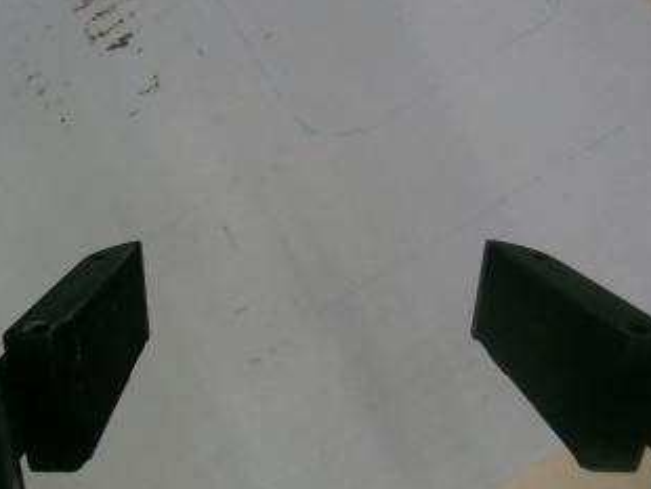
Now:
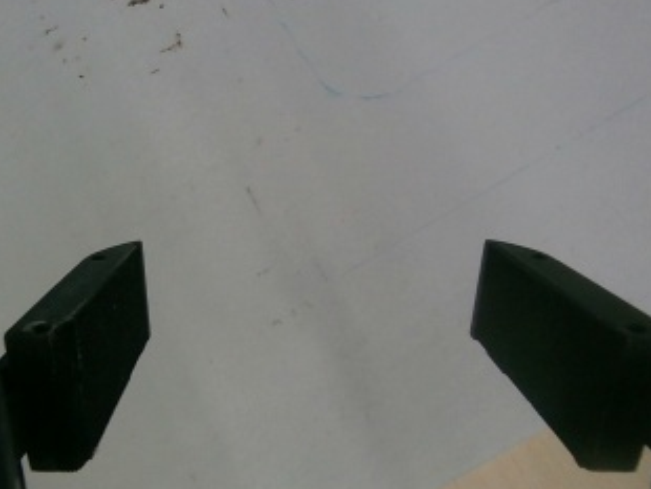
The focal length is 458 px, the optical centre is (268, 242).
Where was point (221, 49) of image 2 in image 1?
[198, 89]
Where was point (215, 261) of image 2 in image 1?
[194, 299]
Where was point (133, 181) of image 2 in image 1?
[113, 221]
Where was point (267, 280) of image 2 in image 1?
[246, 317]
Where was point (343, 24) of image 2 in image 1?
[318, 61]
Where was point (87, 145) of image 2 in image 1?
[68, 187]
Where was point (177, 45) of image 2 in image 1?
[155, 86]
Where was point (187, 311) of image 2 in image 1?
[168, 350]
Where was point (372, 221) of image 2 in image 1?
[350, 256]
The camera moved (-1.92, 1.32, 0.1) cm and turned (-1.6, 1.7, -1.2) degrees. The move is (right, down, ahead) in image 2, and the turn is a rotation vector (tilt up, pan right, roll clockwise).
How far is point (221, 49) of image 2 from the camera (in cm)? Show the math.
Same point in image 1: (198, 89)
Lens distortion: small
With the camera's turn undone = (198, 89) rotated by (1.6, -1.7, 1.2) degrees = (187, 72)
Parallax in x = 187 − 221 = -34 px
Pixels from centre = 187 − 268 = -81 px
Depth = (focal length × move right − pixels from centre × move ahead) ÷ parallax = (458 × (-1.92) − (-81) × 0.1) ÷ (-34) = (-879.36 − (-8.1)) ÷ (-34) = -871.26 ÷ (-34) = 25.6 cm
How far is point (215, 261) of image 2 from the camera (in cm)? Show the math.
Same point in image 1: (194, 299)
Lens distortion: small
With the camera's turn undone = (194, 299) rotated by (1.6, -1.7, 1.2) degrees = (179, 285)
Parallax in x = 179 − 215 = -36 px
Pixels from centre = 179 − 268 = -89 px
Depth = (focal length × move right − pixels from centre × move ahead) ÷ parallax = (458 × (-1.92) − (-89) × 0.1) ÷ (-36) = (-879.36 − (-8.9)) ÷ (-36) = -870.46 ÷ (-36) = 24.2 cm
